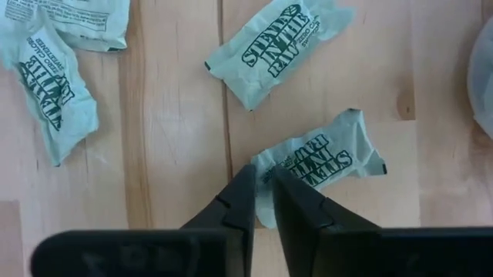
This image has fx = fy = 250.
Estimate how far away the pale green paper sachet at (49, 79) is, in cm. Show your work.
Physical span: about 4.9 cm
Edge pixels: (24, 28), (79, 141)
Span in pixels = sqrt((79 - 24)^2 + (141 - 28)^2) = 126 px
Distance = focal length * physical span / span in pixels = 250 * 4.9 / 126 = 9.7 cm
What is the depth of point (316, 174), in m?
0.098
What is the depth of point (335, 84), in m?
0.110
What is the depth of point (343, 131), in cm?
9.6
